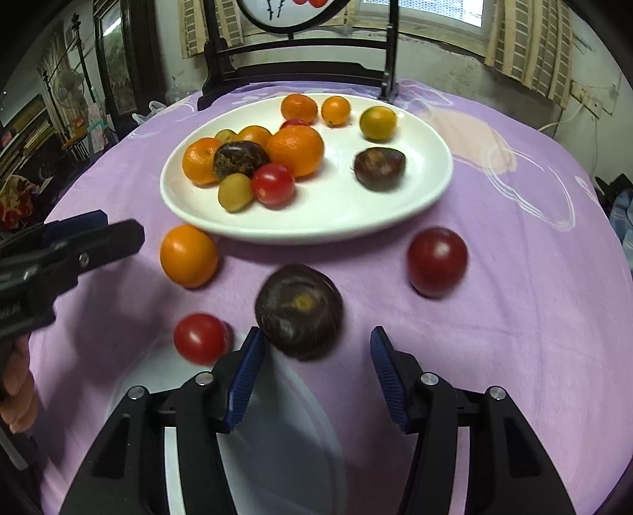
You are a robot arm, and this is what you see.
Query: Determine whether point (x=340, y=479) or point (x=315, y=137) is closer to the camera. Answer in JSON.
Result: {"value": "point (x=340, y=479)"}
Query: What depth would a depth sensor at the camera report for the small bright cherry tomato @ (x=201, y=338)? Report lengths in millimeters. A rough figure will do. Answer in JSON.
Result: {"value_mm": 104}
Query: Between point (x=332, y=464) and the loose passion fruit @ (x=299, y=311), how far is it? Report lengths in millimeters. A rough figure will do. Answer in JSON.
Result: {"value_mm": 78}
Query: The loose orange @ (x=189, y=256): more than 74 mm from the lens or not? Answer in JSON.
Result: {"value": true}
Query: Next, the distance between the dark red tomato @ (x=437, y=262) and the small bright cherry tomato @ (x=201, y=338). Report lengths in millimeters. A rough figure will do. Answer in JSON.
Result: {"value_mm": 124}
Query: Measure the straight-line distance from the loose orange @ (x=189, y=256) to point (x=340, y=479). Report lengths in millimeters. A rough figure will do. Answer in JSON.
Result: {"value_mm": 140}
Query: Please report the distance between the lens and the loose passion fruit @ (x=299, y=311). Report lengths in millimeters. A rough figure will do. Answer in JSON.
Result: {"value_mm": 111}
